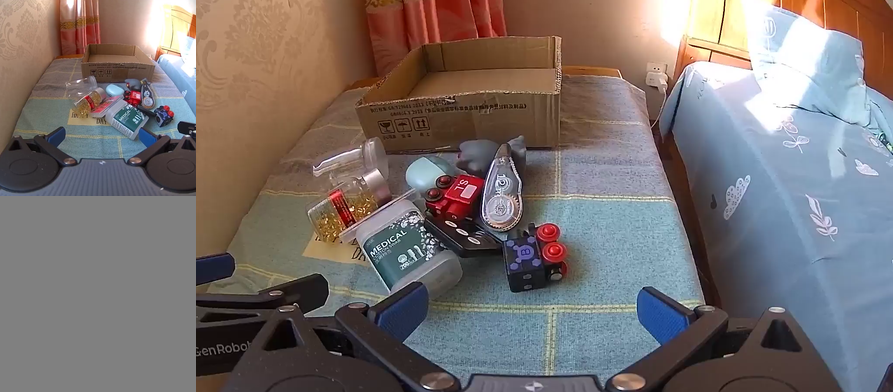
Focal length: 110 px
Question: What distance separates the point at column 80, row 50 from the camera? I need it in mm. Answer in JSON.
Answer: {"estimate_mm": 675}

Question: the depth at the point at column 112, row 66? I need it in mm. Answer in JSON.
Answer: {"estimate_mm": 350}

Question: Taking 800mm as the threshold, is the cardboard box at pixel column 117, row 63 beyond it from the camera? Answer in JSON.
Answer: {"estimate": false}

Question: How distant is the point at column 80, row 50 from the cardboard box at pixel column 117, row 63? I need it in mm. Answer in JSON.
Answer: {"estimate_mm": 422}

